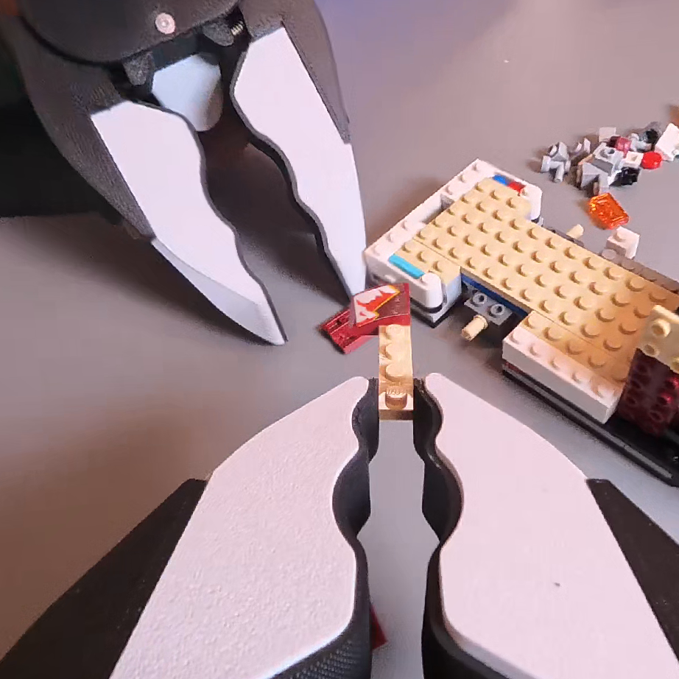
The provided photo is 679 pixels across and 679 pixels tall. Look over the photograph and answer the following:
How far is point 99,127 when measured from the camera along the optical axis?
210 millimetres

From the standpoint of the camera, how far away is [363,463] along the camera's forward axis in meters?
0.098

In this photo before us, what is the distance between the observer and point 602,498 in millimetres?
85

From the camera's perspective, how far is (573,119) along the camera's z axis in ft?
0.917

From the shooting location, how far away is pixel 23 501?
0.720 ft

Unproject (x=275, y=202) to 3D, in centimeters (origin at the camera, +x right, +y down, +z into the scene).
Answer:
(-2.7, -5.9, 29.2)

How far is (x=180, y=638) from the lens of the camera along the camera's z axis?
0.068 m

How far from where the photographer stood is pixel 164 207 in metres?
0.214

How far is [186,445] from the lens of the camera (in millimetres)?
218

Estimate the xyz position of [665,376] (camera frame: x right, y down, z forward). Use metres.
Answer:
(0.086, 0.011, 0.147)

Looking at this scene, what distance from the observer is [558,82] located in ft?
0.981
